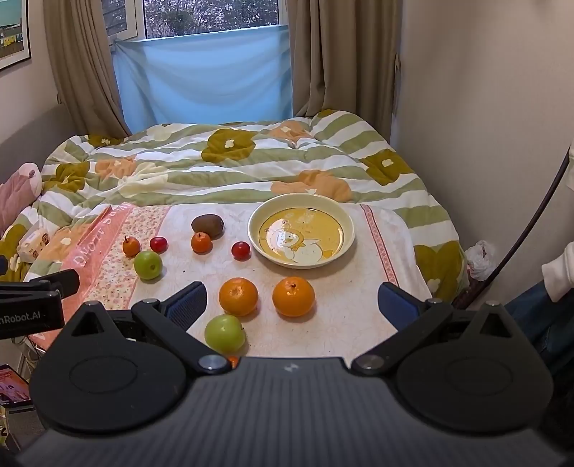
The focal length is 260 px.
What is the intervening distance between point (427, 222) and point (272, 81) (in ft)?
4.189

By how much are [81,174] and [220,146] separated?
0.707 metres

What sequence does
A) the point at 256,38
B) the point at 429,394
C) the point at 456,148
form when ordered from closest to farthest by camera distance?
the point at 429,394, the point at 456,148, the point at 256,38

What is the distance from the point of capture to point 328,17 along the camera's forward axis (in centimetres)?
105.9

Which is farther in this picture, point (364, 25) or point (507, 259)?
point (364, 25)

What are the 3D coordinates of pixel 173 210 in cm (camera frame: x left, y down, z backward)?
(27.3, -2.5, -58.9)

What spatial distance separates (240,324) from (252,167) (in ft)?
2.581

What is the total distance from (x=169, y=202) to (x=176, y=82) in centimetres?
98.0

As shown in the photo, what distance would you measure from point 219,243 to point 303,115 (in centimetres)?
119.5

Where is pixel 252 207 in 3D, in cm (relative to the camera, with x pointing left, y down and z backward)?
(8.4, -3.0, -59.4)

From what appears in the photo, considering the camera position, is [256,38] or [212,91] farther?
[212,91]

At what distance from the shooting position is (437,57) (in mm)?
928

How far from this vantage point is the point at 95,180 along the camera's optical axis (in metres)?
0.994

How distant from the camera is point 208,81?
145.9 centimetres

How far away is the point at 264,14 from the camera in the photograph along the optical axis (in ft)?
4.135

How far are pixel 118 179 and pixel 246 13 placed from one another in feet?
3.934

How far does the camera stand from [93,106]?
1267 mm

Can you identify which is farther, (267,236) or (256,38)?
(256,38)

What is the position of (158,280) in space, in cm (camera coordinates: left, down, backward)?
(23.7, 10.7, -43.5)

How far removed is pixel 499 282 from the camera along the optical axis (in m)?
0.730

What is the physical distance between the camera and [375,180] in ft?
3.247

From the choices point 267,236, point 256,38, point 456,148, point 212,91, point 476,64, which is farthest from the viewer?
point 212,91

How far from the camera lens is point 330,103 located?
1345 millimetres
